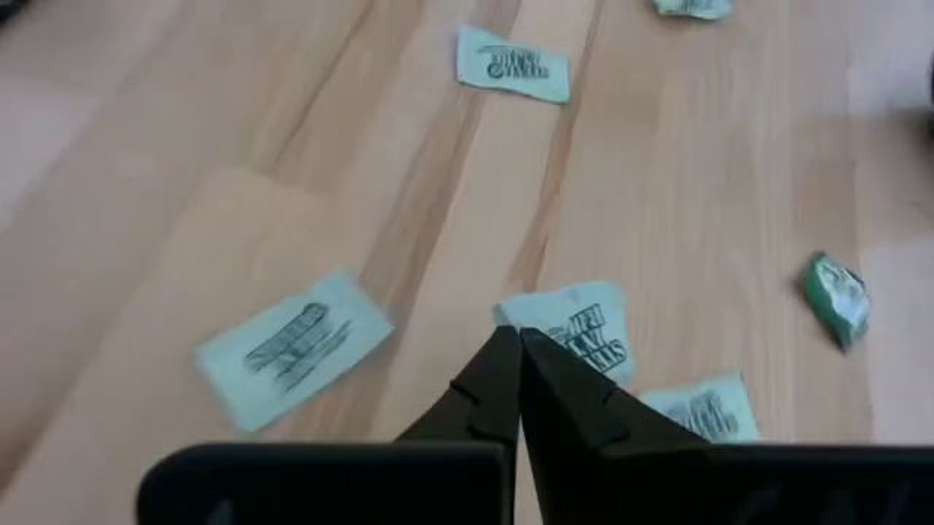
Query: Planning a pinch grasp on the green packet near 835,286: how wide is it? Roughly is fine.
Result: 4cm.
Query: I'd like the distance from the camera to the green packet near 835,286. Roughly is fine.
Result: 25cm.
